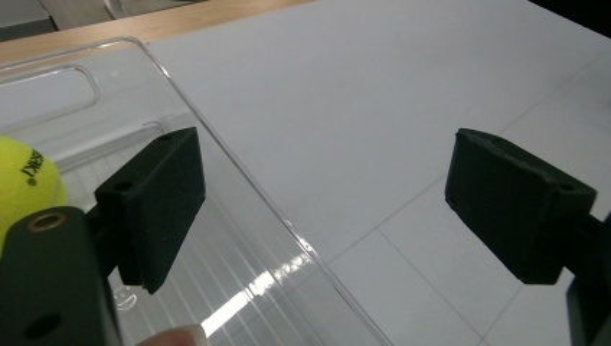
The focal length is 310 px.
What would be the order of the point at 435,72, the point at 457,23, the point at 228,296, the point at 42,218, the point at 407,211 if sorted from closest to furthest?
the point at 42,218 → the point at 228,296 → the point at 407,211 → the point at 435,72 → the point at 457,23

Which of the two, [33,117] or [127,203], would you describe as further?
[33,117]

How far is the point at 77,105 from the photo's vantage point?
0.261 metres

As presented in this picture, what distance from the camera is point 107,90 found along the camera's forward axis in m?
0.277

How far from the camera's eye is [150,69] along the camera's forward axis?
30.2 cm

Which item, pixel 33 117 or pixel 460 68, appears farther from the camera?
pixel 460 68

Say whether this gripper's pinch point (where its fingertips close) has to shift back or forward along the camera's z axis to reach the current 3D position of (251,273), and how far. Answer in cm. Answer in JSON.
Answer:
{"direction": "forward", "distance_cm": 8.4}

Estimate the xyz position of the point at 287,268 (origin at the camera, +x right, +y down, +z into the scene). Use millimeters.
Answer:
(-11, 60, 197)

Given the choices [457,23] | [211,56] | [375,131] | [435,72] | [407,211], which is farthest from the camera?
[457,23]

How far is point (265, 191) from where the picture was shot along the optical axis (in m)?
0.230

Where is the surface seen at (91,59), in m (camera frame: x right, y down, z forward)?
(-0.210, -0.111, 0.304)

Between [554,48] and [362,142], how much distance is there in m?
0.383

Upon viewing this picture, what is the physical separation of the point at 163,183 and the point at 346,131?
0.219 meters

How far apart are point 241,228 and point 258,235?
1.3cm

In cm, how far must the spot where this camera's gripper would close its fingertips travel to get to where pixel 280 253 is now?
11.3

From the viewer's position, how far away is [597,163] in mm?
303

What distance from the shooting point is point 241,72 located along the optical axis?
316mm

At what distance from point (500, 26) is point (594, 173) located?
0.928ft

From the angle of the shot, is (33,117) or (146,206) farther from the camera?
(33,117)

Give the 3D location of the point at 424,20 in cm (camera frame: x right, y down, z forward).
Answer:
(16.9, -21.7, 44.3)

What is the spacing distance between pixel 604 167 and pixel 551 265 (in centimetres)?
32.5

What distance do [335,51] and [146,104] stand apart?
21.2cm

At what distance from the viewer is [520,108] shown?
13.49 inches

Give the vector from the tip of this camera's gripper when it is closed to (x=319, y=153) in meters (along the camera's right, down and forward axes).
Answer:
(0.007, -0.012, 0.153)

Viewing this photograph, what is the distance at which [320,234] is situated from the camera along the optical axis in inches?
8.47

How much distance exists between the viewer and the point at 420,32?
41.9cm

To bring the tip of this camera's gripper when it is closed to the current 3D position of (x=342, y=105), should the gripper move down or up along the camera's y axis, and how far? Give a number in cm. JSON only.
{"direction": "up", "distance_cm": 6.0}
